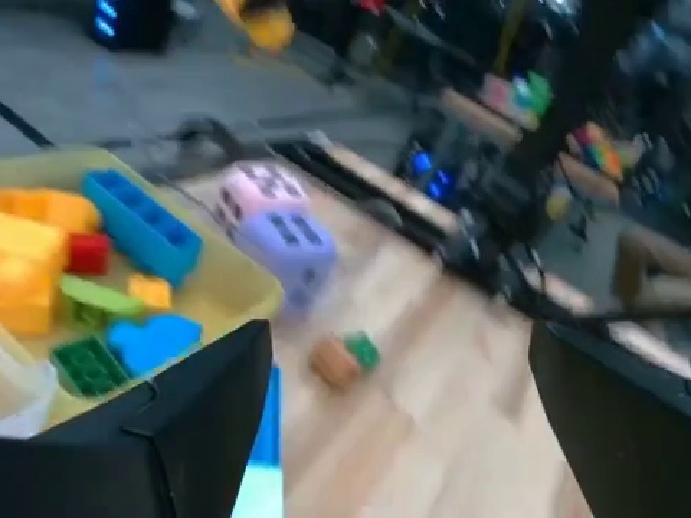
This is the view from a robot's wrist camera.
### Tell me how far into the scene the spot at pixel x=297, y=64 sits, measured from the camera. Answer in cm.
approx. 467.1 cm

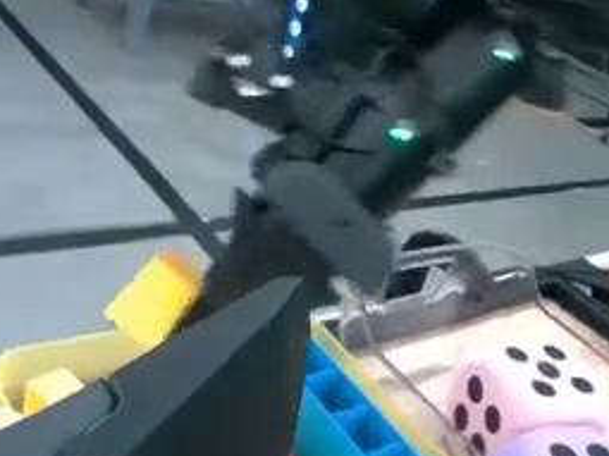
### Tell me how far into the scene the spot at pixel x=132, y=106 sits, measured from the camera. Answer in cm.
approx. 308.0 cm

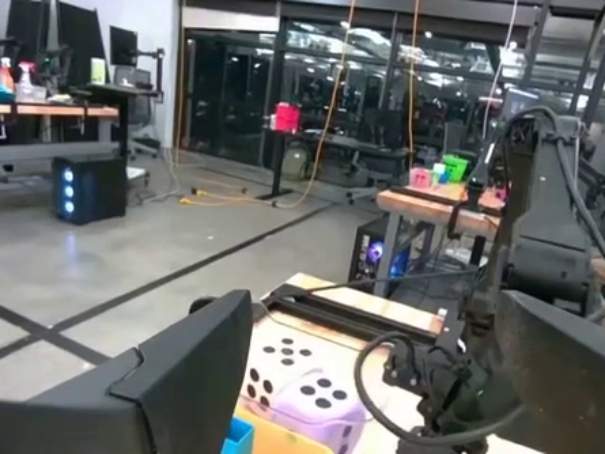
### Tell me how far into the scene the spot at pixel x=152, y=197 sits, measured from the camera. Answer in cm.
approx. 437.2 cm

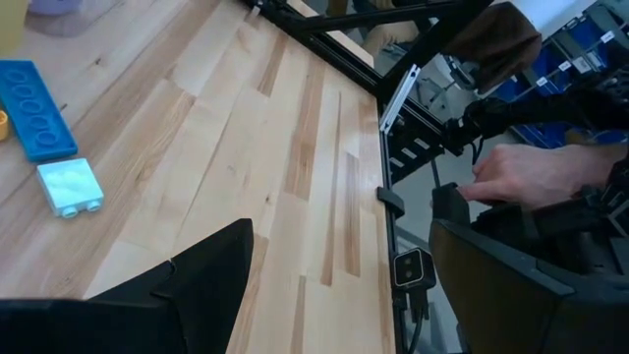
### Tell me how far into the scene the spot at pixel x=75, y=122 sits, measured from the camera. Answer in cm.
approx. 29.3 cm

